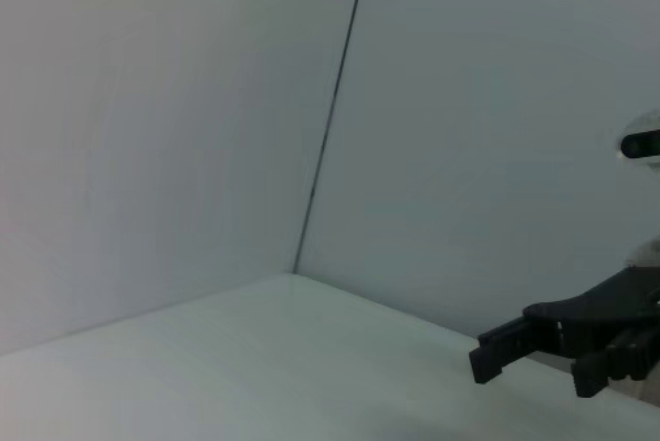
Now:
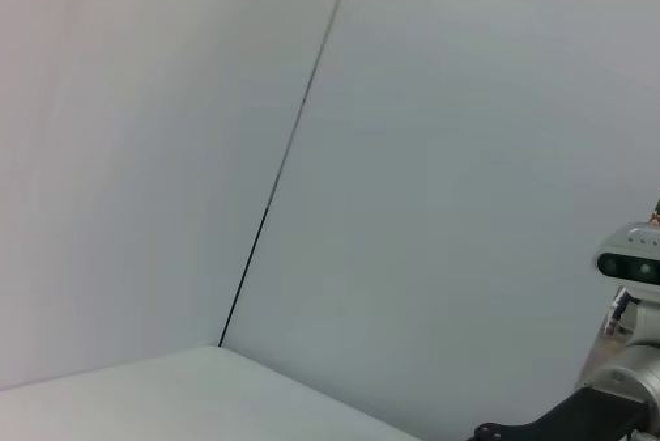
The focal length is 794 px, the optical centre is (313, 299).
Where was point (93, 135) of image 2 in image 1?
[145, 85]
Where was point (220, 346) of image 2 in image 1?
[294, 273]
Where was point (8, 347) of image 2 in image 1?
[95, 286]
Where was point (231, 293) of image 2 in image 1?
[294, 221]
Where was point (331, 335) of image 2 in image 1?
[391, 252]
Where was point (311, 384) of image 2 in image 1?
[377, 299]
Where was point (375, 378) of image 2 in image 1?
[438, 289]
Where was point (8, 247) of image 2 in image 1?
[83, 197]
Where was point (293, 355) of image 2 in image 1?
[357, 274]
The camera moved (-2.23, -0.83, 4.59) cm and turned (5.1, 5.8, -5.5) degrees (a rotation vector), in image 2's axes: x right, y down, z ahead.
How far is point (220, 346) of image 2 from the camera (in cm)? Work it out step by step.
Match in image 1: (294, 273)
Lens distortion: small
With the camera's turn undone = (294, 273) rotated by (-5.1, -5.8, 5.5) degrees = (212, 338)
Shift in x = 212 - 220 = -8 px, too small to triangulate
Estimated depth ≈ 94.4 cm
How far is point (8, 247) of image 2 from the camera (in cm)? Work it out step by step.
Match in image 1: (83, 197)
Lens distortion: small
With the camera's turn undone = (83, 197) rotated by (-5.1, -5.8, 5.5) degrees = (3, 240)
Shift in y = 240 - 247 = -7 px, too small to triangulate
Estimated depth ≈ 55.5 cm
